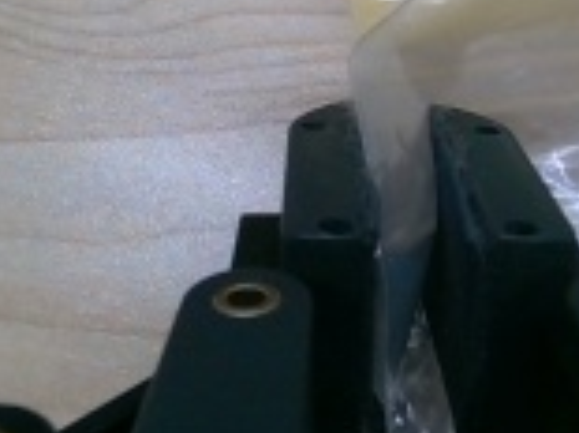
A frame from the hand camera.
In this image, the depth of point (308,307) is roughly 0.070 m.
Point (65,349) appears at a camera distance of 0.110 m.
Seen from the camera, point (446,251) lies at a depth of 0.086 m.
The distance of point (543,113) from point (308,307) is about 0.052 m.
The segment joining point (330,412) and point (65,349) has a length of 0.045 m.
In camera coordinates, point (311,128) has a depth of 0.095 m.
